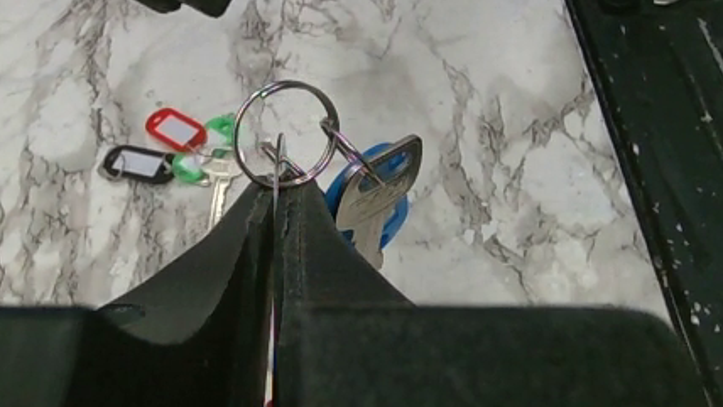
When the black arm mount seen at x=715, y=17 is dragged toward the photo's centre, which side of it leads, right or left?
left
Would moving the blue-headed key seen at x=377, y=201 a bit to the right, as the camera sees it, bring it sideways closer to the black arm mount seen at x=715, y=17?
yes
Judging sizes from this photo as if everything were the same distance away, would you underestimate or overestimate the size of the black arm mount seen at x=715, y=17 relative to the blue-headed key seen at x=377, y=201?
underestimate
